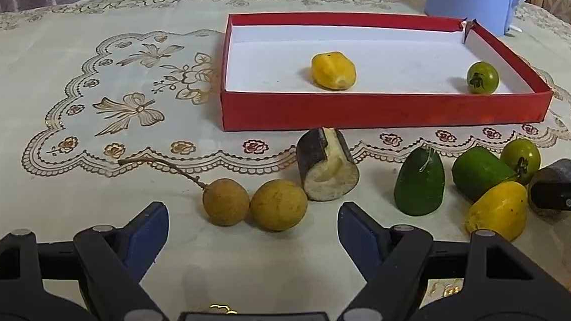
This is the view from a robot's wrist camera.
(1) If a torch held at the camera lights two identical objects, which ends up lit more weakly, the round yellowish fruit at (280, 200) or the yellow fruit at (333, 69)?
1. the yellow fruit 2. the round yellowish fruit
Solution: 1. the yellow fruit
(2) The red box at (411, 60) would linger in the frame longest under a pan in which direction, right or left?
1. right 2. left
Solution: 1. right
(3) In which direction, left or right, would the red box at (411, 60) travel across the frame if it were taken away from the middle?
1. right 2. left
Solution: 1. right
